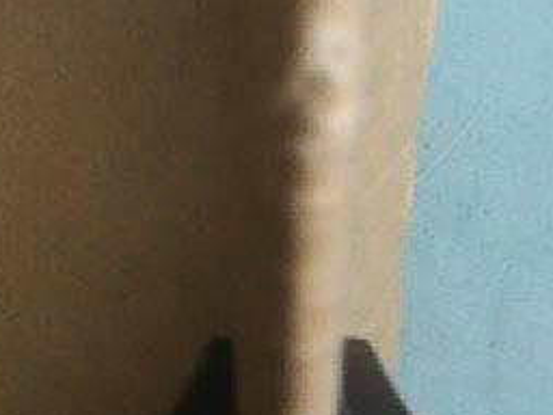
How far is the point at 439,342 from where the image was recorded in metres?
0.363

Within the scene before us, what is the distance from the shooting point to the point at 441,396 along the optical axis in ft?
1.181

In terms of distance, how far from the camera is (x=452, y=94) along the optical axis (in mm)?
377

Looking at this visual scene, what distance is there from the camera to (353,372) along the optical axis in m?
0.109

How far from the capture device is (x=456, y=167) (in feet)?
1.222

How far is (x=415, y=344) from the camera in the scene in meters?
0.362
